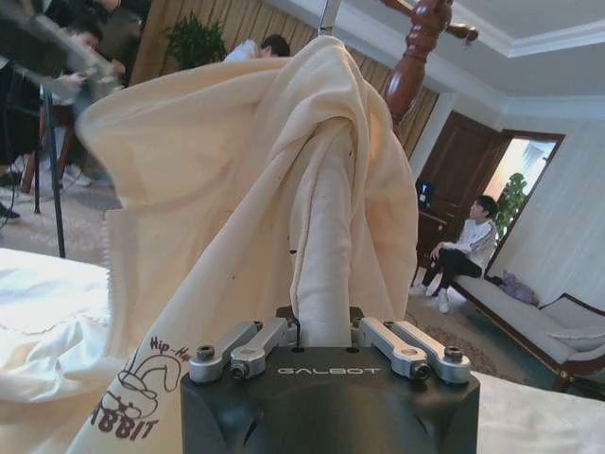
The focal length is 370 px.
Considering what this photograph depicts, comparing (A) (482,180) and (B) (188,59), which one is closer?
(B) (188,59)

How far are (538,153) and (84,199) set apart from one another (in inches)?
180.29

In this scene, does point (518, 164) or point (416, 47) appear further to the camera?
point (518, 164)

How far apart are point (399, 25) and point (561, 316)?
3355mm

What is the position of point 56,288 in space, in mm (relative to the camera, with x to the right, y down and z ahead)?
(-391, 95, 592)

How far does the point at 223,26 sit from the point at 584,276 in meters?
4.659

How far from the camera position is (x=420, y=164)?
4.764 m

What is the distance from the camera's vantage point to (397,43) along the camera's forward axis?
4.292m

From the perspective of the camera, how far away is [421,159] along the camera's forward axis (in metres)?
4.787

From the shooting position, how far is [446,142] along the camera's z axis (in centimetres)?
461.2

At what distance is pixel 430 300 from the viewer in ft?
12.088

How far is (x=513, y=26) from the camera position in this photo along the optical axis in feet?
10.741

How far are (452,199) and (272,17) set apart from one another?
10.566 feet

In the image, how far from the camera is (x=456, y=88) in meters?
4.495

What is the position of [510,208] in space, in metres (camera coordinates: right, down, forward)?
(2.527, -0.246, 4.371)

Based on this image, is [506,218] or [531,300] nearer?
[531,300]

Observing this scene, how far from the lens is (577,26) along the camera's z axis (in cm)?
291.6
